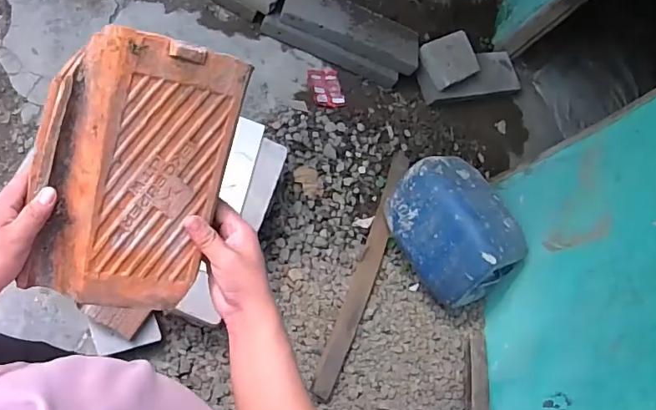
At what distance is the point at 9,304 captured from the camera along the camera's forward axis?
131.6cm

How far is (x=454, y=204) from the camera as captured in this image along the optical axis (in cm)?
149.3

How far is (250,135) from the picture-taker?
1538 millimetres

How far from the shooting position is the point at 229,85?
0.53 meters

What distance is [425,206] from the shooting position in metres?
1.55

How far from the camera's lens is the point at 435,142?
2.08 m

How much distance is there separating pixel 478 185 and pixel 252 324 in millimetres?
1211

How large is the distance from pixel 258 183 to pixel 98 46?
3.593 feet

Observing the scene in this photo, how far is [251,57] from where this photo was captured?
1.91 m

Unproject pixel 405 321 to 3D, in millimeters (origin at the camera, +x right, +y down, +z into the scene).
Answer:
(259, 362, 1597)

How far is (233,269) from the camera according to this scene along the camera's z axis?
54.1 centimetres

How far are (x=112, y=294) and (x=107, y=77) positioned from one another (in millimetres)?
228

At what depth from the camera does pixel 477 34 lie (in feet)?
7.66

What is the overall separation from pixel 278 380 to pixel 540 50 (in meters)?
2.38

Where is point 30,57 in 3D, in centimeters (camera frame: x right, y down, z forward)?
(-102.0, -52.4, 153.5)

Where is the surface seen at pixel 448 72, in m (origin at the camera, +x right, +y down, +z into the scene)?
(0.535, -0.542, 2.119)
